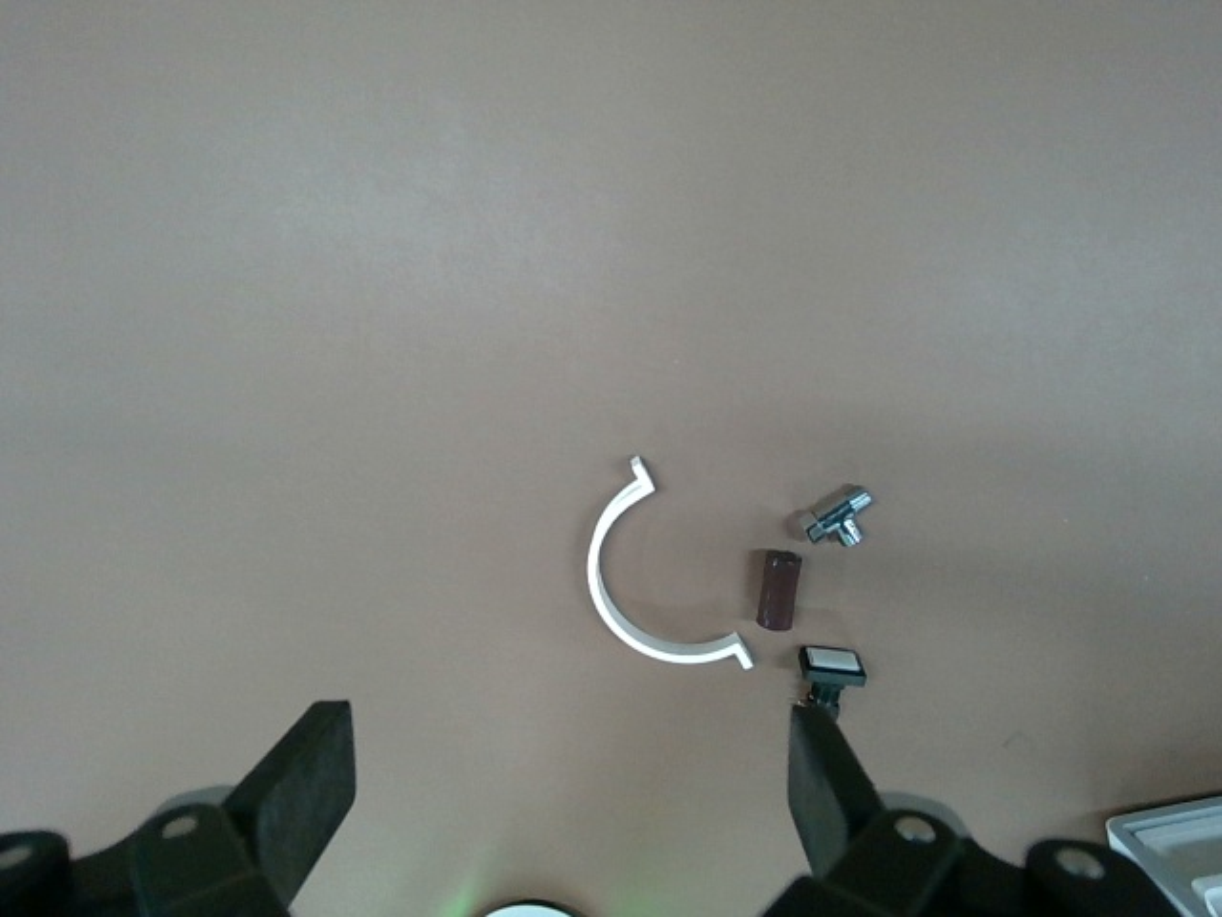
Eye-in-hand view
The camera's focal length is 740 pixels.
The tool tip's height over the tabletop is 44.9cm.
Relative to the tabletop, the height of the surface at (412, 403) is 0.0cm.
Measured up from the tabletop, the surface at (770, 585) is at 1.9cm.
